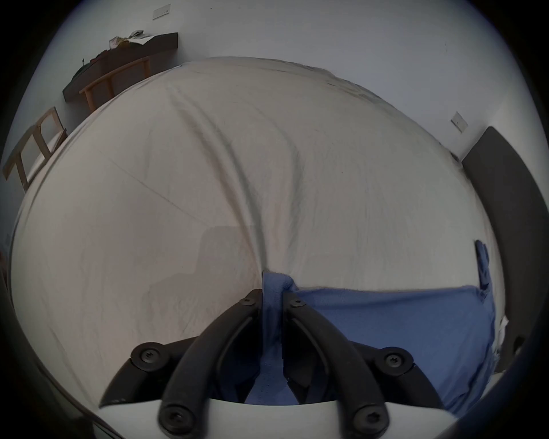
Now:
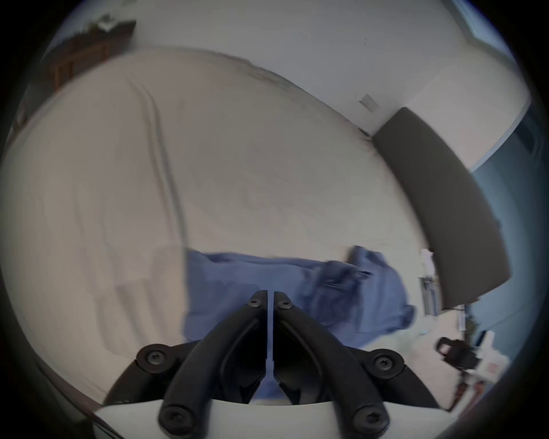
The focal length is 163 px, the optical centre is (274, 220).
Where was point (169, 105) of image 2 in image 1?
[251, 159]
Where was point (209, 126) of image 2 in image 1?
[357, 238]
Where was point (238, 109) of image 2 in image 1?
[374, 164]
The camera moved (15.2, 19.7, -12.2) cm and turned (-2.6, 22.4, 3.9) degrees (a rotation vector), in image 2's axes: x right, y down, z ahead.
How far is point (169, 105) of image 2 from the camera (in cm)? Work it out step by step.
Same point in image 1: (251, 159)
Lens distortion: too large to triangulate
Estimated depth ≈ 25.9 cm
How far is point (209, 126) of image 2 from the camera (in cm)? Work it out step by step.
Same point in image 1: (357, 238)
Lens distortion: too large to triangulate
Estimated depth ≈ 27.9 cm
